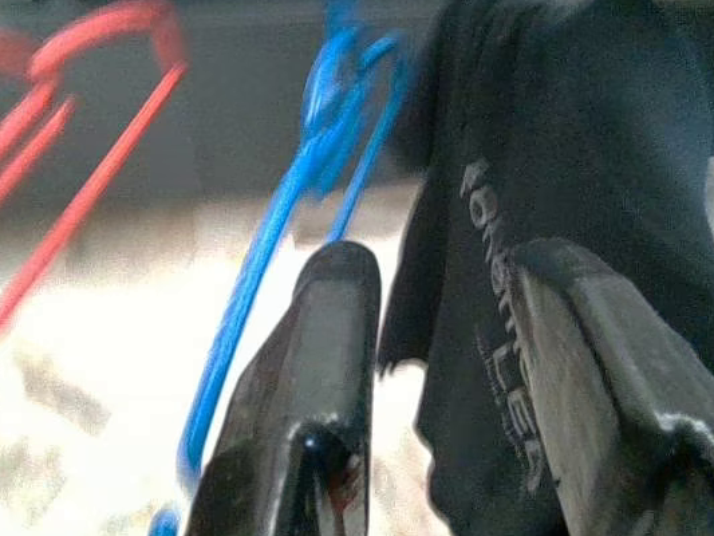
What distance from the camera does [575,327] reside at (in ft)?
0.230

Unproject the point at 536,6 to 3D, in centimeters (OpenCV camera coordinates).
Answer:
(8.4, -12.2, 24.3)

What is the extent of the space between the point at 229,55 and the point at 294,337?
0.818 m

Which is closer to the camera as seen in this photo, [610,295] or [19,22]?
[610,295]

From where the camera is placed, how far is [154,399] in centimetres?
98.4

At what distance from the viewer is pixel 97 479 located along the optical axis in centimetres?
88.7

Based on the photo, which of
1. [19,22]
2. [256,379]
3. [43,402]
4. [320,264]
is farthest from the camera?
[43,402]

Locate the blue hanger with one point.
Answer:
(291,198)

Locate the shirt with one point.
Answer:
(579,172)

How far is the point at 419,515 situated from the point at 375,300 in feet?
2.752

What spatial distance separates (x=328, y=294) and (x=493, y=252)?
0.825ft

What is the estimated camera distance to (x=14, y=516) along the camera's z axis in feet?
2.795

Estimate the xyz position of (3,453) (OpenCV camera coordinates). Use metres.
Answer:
(-0.599, 0.313, 0.925)

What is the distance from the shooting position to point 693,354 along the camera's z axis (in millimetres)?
67

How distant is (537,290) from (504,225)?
218 millimetres

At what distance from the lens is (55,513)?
852mm

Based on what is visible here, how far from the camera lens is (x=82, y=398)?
3.257 ft

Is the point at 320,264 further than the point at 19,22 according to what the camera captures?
No

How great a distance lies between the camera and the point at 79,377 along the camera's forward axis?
1.026 metres
